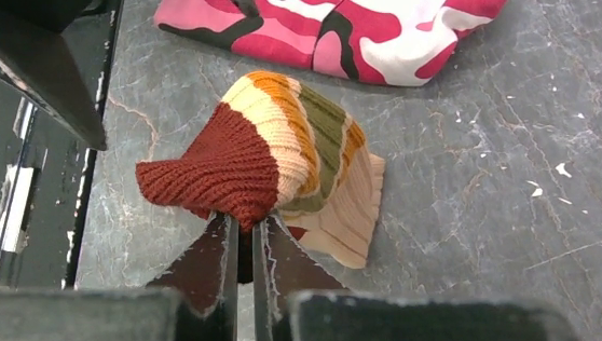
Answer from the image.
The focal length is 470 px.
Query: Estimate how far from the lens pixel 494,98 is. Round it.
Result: 0.37 m, roughly.
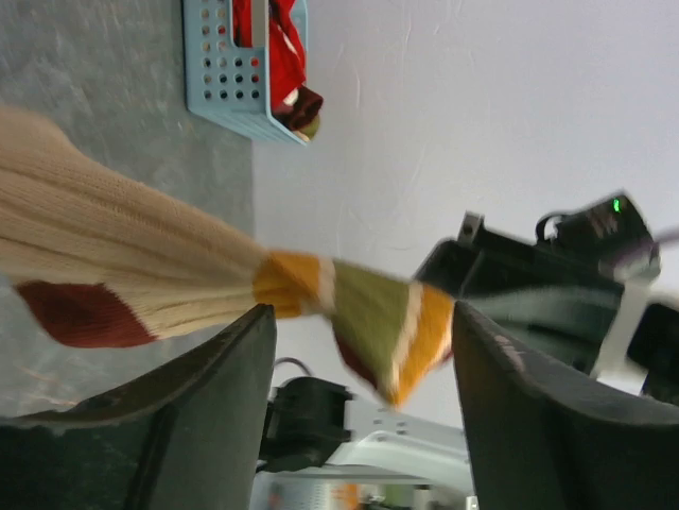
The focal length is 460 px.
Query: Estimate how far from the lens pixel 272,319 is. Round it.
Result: 0.14 m, roughly.
